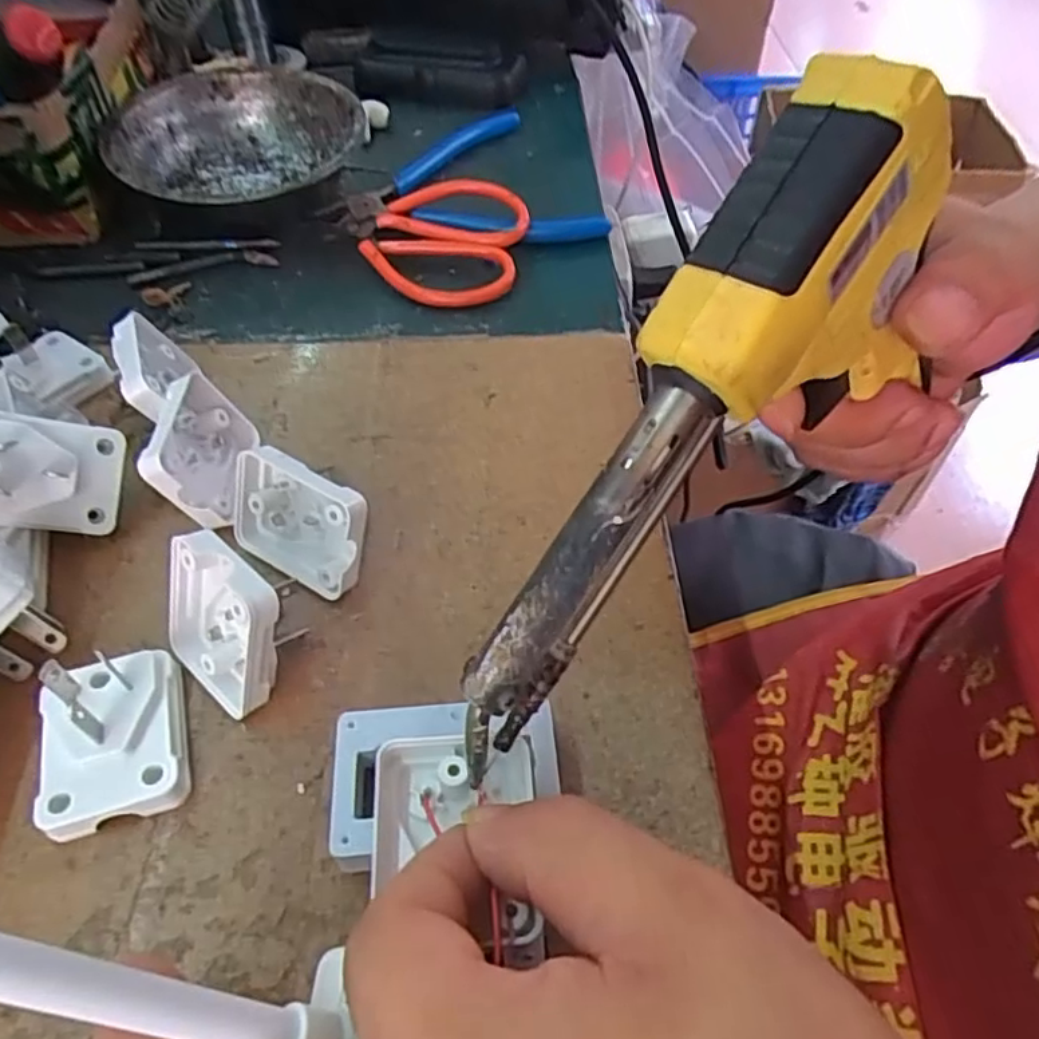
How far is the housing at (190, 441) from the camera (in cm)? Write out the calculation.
Edges: (224, 396), (176, 507)
Real span across the line of sight ≈ 4.4 cm
Span in pixels = √((224 - 176)² + (507 - 396)²) = 121 px
Focal length ≈ 770 px
Depth = focal length × real span / span in pixels = 770 × 4.4 / 121 = 28.0 cm
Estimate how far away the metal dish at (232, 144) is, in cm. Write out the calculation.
Edges: (98, 141), (364, 133)
Real span across the line of sight ≈ 14.2 cm
Span in pixels = √((364 - 98)² + (141 - 133)²) = 266 px
Depth = focal length × real span / span in pixels = 770 × 14.2 / 266 = 41.1 cm
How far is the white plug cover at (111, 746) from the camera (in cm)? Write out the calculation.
Edges: (99, 655), (99, 826)
Real span across the line of sight ≈ 4.9 cm
Span in pixels = 826 - 655 = 171 px
Depth = focal length × real span / span in pixels = 770 × 4.9 / 171 = 22.1 cm
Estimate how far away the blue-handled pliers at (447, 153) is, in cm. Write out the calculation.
Edges: (317, 213), (609, 228)
Real span across the line of sight ≈ 16.0 cm
Span in pixels = √((609 - 317)² + (228 - 213)²) = 292 px
Depth = focal length × real span / span in pixels = 770 × 16.0 / 292 = 42.2 cm
